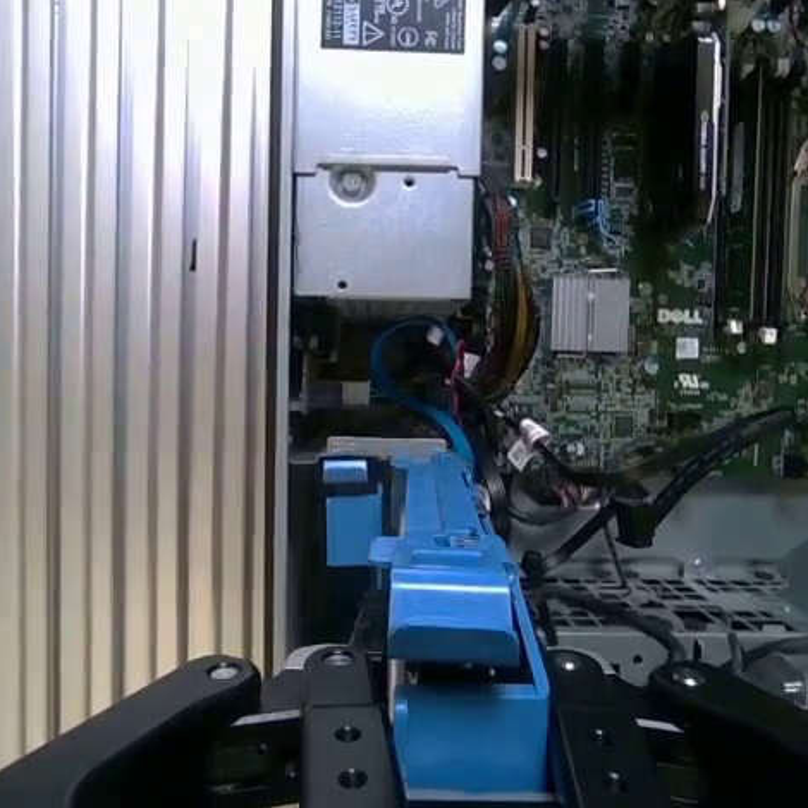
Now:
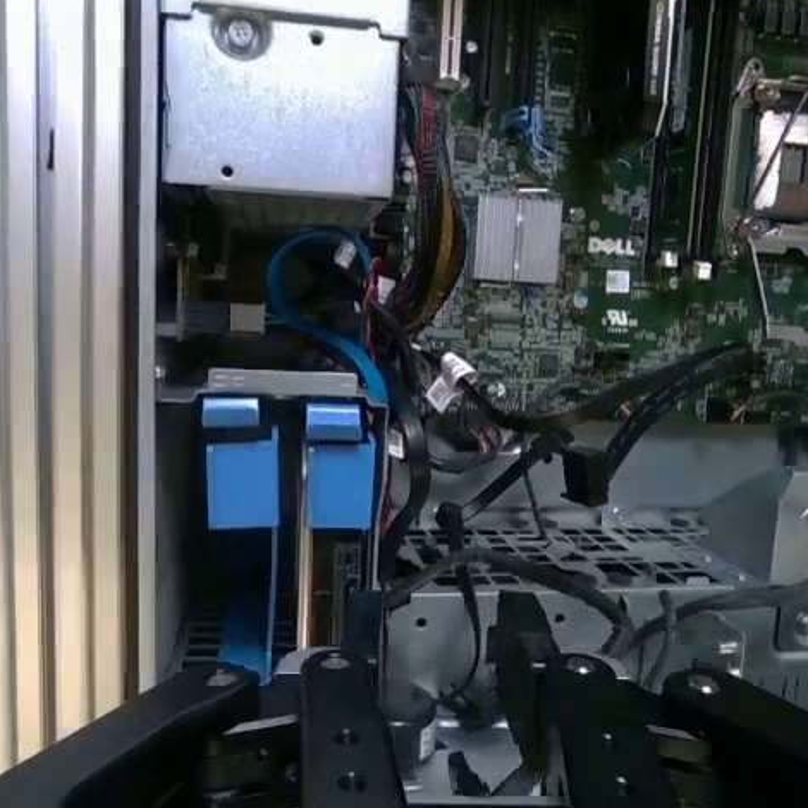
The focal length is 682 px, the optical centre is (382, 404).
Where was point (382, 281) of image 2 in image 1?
[468, 357]
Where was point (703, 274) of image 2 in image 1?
[769, 338]
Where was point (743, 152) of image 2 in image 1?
[804, 224]
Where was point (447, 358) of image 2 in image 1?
[525, 423]
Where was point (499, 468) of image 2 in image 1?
[580, 521]
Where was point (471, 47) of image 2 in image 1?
[542, 153]
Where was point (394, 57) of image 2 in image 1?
[470, 189]
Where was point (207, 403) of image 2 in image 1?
[326, 464]
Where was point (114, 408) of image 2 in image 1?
[241, 468]
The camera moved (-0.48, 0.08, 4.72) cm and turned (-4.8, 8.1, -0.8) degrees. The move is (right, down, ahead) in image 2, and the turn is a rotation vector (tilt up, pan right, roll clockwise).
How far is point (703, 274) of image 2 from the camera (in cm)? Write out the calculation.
In image 1: (769, 338)
Lens distortion: small
Without the rotation = (769, 338) rotated by (4.8, -8.1, 0.8) degrees = (655, 290)
Parallax in x = 655 - 703 = -48 px
Pixels from centre = 655 - 382 = 273 px
Depth = (focal length · move right - pixels from centre · move ahead) / parallax = (682 · (-0.48) - 273 · 4.72) / (-48) = (-327.36 - 1288.56) / (-48) = -1615.92 / (-48) = 33.7 cm
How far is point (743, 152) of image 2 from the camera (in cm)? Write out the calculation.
In image 1: (804, 224)
Lens distortion: small
Without the rotation = (804, 224) rotated by (4.8, -8.1, 0.8) degrees = (692, 182)
Parallax in x = 692 - 743 = -51 px
Pixels from centre = 692 - 382 = 310 px
Depth = (focal length · move right - pixels from centre · move ahead) / parallax = (682 · (-0.48) - 310 · 4.72) / (-51) = (-327.36 - 1463.2) / (-51) = -1790.56 / (-51) = 35.1 cm
